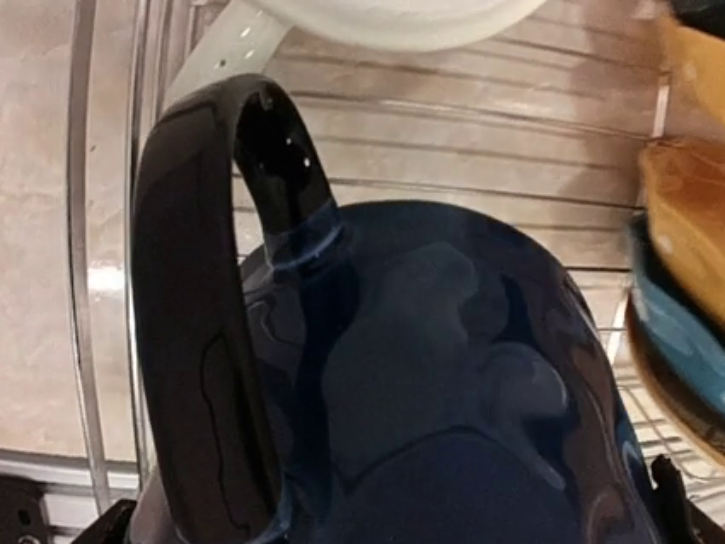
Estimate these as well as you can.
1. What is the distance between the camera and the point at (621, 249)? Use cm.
I'd estimate 28.2 cm.
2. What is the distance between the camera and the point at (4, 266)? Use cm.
I'd estimate 22.5 cm.
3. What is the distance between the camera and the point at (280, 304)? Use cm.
I'd estimate 8.7 cm.
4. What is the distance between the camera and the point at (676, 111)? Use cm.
I'd estimate 25.9 cm.
